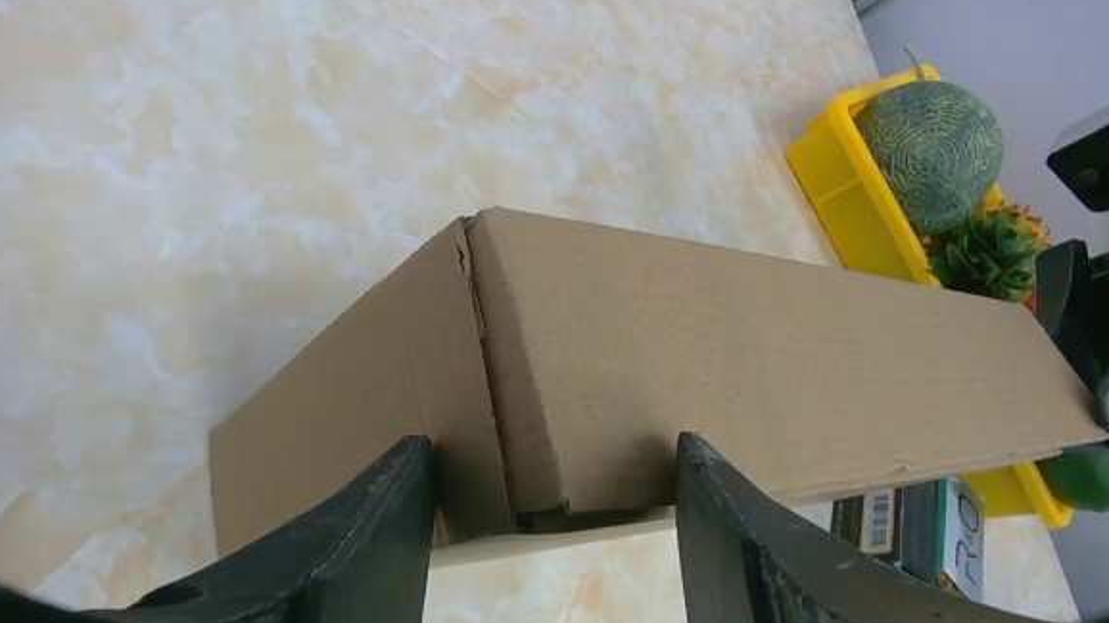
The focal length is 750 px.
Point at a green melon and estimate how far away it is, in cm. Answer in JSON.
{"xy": [931, 137], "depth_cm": 54.8}
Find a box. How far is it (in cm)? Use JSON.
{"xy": [551, 347], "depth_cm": 13.7}
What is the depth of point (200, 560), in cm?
25.9
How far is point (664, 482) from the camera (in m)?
0.14
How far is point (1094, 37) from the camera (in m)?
0.70
